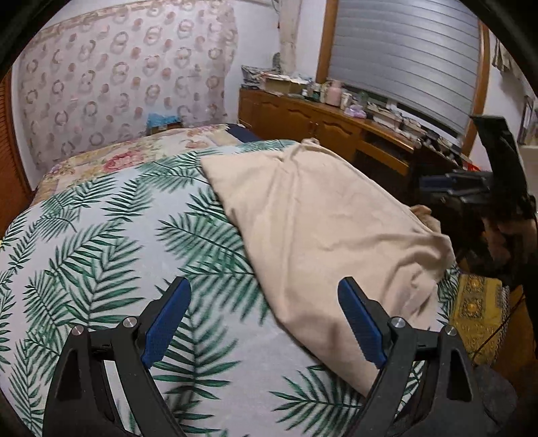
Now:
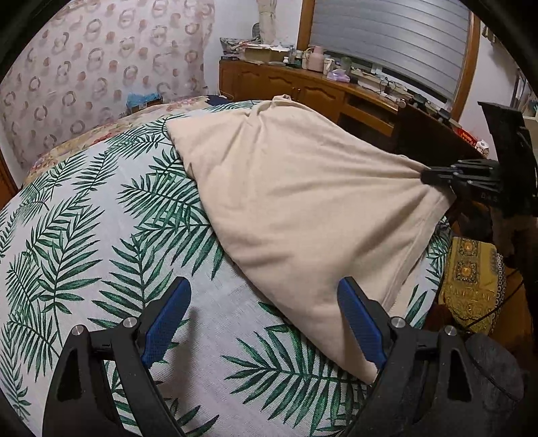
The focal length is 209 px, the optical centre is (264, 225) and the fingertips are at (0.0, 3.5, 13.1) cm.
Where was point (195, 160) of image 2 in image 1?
[237, 206]
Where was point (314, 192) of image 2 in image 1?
[344, 242]
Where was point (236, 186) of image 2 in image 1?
[277, 236]
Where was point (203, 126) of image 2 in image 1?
[240, 168]
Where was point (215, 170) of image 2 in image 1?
[257, 218]
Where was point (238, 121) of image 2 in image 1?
[273, 166]
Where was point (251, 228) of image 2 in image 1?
[290, 277]
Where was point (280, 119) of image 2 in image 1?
[312, 167]
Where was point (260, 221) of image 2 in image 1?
[298, 270]
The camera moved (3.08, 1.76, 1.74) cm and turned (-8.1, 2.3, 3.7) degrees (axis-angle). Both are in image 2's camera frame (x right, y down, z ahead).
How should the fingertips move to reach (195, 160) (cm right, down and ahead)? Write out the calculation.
Match in image 1: (237, 206)
Lens distortion: too large to triangulate
Estimated depth ≈ 20.9 cm
Right of the camera ≈ -7.4 cm
Down from the camera ≈ -7.0 cm
Offset = (right, down, depth) - fingertips = (-7.4, -7.0, 20.9) - (0.0, 3.5, 13.1) = (-7.4, -10.5, 7.8) cm
Between the fingers? no
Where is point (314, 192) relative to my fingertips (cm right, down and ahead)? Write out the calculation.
Match in image 1: (344, 242)
Lens distortion: too large to triangulate
Estimated depth ≈ 18.1 cm
Right of the camera ≈ 4.5 cm
Down from the camera ≈ -2.9 cm
Offset = (right, down, depth) - fingertips = (4.5, -2.9, 18.1) - (0.0, 3.5, 13.1) = (4.5, -6.4, 5.0) cm
Between the fingers? no
